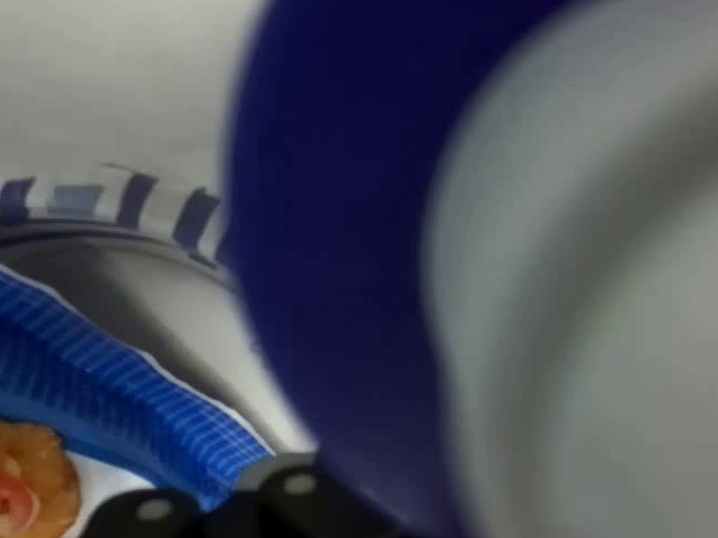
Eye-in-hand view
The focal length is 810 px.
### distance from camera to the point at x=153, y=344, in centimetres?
Looks like 19.4 centimetres.

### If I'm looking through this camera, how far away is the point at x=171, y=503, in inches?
4.3 inches, roughly.

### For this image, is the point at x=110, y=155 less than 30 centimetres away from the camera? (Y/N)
Y

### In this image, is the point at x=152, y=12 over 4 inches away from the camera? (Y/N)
Y

